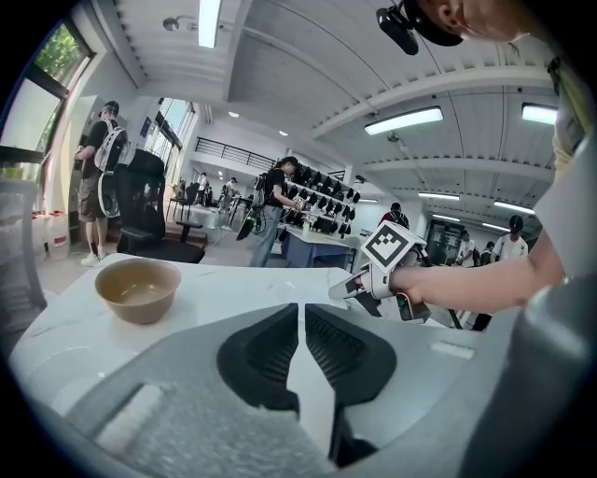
Prompt: Quick one: the point at (185, 190) nearer the lens than the point at (347, 203)? True or false?
Response: True.

Prompt: From where the camera stands, is the point at (412, 260) or the point at (346, 230) closer? Answer in a sentence.
Response: The closer one is the point at (412, 260).

Prompt: farther from camera: the point at (394, 232) or the point at (385, 151)? Tell me briefly.
Response: The point at (385, 151).

Prompt: So how far away from us is the point at (381, 134) in this picture? Answer in a sentence.
Response: The point at (381, 134) sits about 2.24 metres away.

